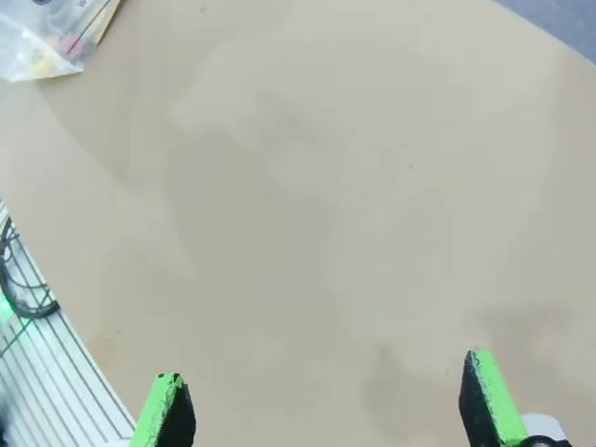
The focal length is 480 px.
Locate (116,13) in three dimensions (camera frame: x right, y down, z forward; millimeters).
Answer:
(-271, -326, 646)

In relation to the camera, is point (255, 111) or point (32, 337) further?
point (32, 337)

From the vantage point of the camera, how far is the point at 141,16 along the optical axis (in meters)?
0.62

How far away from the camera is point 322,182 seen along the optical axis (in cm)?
46.1

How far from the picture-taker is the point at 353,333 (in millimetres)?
414

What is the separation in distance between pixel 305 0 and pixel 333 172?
0.751ft

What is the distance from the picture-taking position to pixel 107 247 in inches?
20.94

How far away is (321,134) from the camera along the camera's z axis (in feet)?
1.56

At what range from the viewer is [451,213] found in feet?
1.35

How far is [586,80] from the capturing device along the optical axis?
39.8 centimetres

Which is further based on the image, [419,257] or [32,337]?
[32,337]

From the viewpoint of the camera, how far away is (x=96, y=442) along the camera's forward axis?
62.7 centimetres

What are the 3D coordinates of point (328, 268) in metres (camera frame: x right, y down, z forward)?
(0.028, 0.041, 0.437)

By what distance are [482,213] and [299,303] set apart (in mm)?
186

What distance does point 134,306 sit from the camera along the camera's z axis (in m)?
0.50

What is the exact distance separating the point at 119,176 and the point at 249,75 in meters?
0.20

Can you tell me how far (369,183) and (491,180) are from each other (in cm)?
11.4

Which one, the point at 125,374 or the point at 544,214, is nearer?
the point at 544,214

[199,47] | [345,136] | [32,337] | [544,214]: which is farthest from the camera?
[32,337]

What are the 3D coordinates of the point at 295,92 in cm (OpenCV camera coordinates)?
(-0.2, -14.0, 49.9)

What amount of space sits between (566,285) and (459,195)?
4.93 inches

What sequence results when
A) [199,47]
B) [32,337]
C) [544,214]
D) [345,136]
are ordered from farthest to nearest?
[32,337]
[199,47]
[345,136]
[544,214]

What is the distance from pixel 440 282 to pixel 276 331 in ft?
0.51
